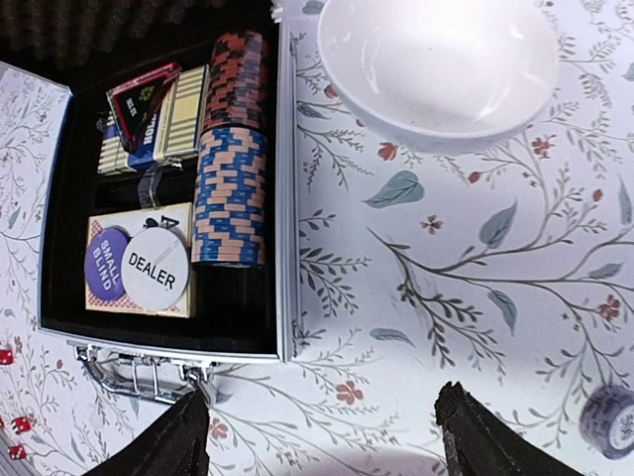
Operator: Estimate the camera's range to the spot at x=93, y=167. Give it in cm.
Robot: About 21.6 centimetres
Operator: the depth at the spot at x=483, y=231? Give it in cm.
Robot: About 17.0 centimetres
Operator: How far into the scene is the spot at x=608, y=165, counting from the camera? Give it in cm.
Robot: About 15.7 centimetres
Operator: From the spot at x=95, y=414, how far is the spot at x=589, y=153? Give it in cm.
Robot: About 40.0 centimetres
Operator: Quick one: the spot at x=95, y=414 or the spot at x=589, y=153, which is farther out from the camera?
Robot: The spot at x=95, y=414
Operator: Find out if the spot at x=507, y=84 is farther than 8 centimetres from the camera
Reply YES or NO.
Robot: YES
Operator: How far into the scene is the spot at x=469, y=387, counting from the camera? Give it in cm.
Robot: About 15.7 centimetres
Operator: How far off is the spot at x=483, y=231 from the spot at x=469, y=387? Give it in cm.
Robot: About 8.5 centimetres
